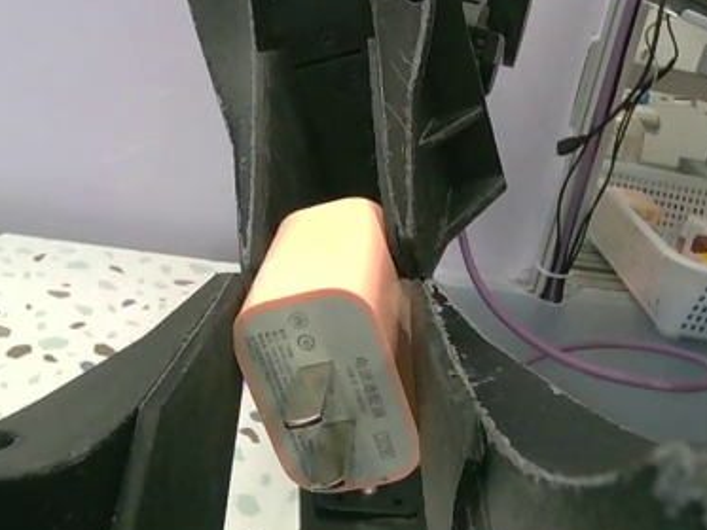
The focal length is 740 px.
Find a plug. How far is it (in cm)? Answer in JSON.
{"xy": [325, 318], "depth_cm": 12.7}
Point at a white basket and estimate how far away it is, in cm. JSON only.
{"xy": [694, 300], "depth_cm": 77.7}
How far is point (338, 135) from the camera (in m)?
0.211
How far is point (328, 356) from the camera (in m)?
0.129
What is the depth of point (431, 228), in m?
0.176
